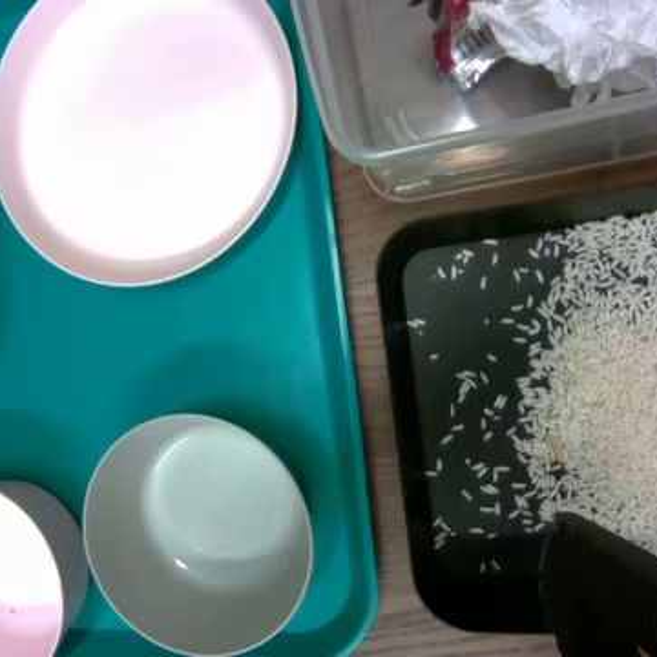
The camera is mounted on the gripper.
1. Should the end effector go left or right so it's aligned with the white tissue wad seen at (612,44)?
Right.
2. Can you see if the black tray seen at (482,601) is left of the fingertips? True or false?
False.
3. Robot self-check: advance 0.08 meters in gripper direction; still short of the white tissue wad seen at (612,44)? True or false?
True.
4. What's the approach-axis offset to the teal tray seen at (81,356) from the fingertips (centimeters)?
24.7 centimeters.
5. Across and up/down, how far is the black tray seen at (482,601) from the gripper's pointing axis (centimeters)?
Right by 11.4 centimeters; down by 17.8 centimeters.
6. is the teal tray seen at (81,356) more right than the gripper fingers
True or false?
False.
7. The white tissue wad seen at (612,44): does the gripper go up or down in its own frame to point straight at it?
Up.
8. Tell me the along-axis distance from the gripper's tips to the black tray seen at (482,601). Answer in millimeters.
141 millimeters.
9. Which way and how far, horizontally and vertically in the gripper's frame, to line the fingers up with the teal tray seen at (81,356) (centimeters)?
Left by 10.7 centimeters; down by 9.5 centimeters.
